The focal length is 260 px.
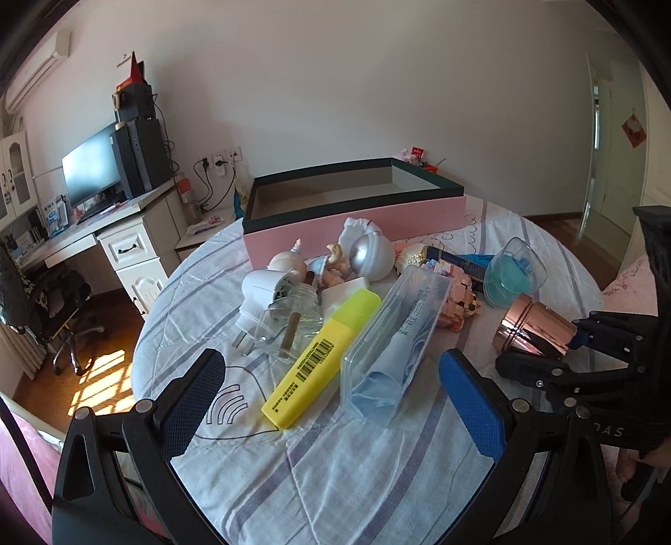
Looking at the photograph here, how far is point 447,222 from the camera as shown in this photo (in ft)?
1.021

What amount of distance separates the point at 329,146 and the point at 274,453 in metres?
1.463

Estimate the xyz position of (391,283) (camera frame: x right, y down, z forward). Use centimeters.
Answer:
(5.9, 0.7, 24.2)

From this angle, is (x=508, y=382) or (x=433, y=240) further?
(x=433, y=240)

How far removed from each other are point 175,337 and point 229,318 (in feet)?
0.190

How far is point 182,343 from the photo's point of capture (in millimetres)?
198

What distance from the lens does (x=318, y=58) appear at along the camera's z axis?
1025 mm

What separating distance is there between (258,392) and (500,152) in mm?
2112

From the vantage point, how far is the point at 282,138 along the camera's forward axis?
1254 millimetres

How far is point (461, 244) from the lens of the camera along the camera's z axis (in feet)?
0.926

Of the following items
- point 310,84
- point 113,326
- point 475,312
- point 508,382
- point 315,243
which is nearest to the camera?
point 508,382

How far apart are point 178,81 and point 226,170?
650mm

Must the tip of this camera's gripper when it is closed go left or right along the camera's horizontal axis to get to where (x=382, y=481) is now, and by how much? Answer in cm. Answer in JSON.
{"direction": "right", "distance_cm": 2.7}

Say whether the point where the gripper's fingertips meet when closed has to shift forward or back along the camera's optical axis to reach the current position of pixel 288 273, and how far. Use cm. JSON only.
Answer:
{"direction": "forward", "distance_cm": 5.1}

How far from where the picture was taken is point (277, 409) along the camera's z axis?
13.6cm

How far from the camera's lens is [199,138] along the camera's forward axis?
1153 millimetres

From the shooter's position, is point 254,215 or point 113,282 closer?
point 254,215

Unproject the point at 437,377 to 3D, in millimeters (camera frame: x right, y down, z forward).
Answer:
(71, 67, 150)

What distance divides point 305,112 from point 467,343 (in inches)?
55.55

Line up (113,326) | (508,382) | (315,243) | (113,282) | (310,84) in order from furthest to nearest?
(113,282)
(113,326)
(310,84)
(315,243)
(508,382)

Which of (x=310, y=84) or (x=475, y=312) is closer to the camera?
(x=475, y=312)

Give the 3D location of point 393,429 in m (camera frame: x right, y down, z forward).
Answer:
(0.036, 0.087, 0.126)

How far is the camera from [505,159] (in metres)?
1.490

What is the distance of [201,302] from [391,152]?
1.472m

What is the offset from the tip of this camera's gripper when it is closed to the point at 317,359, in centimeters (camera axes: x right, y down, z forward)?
(-0.7, 1.4, 1.7)

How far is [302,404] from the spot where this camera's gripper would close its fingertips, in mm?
44

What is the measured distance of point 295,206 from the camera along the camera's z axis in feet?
1.438
